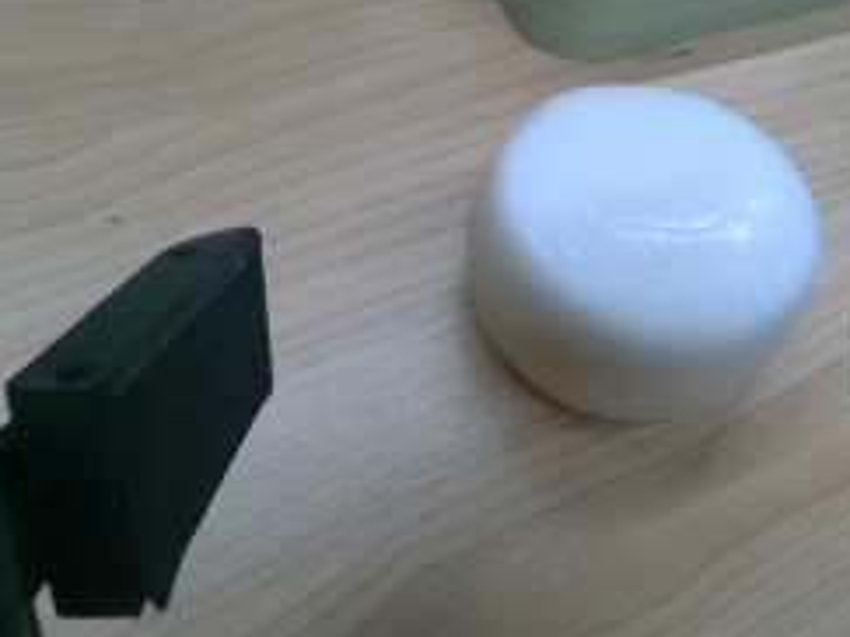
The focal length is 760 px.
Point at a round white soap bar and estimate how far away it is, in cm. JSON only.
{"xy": [645, 246], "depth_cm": 13.1}
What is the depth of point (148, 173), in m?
0.176
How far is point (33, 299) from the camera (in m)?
0.155
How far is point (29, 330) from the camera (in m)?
0.151
